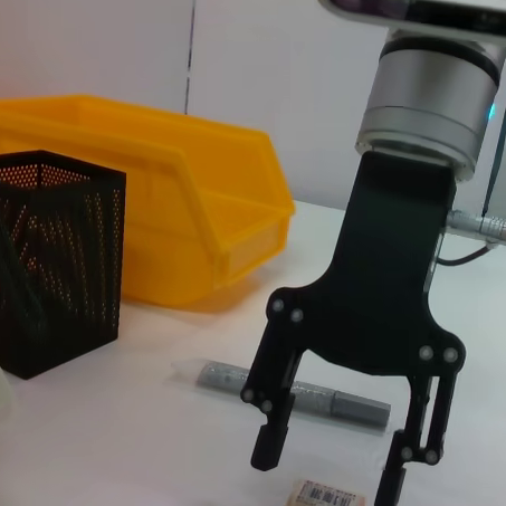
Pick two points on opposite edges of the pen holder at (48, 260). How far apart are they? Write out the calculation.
True size: about 13.1 cm
Edge pixels: (59, 155), (59, 364)
Size in the image = 364 - 155 = 209 px
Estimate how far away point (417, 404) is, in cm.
26.0
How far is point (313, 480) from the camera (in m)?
0.333
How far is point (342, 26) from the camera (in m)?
0.835
